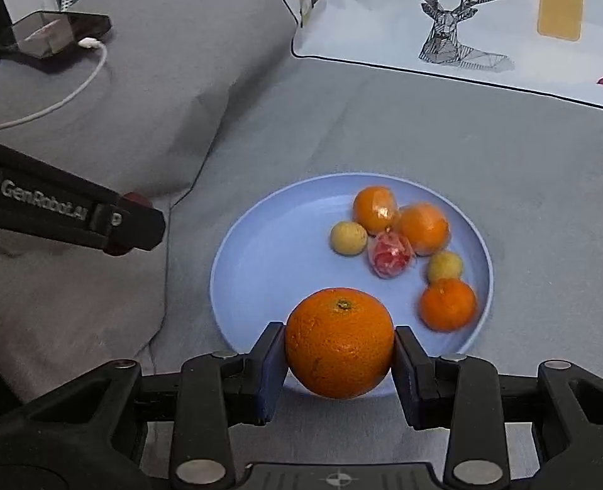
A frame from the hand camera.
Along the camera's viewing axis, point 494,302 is 318 millimetres out.
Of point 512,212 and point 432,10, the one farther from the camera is point 432,10.
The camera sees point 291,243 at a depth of 376 millimetres.
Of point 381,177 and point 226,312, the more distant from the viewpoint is point 381,177.
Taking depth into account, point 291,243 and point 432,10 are 430 millimetres apart.
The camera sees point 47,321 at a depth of 281 millimetres.
